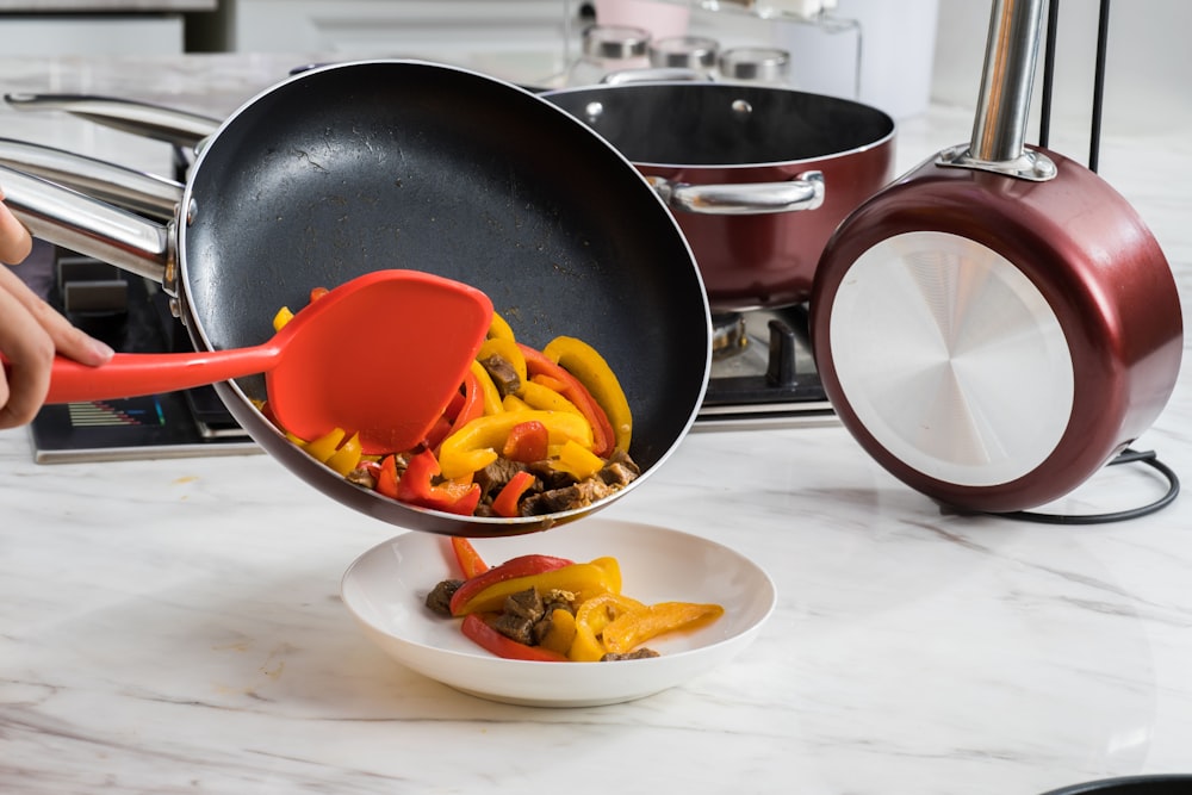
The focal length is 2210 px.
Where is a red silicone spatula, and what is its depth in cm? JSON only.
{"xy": [329, 360], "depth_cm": 102.6}
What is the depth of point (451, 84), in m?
1.178
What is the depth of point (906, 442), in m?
1.188
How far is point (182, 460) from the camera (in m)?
1.259
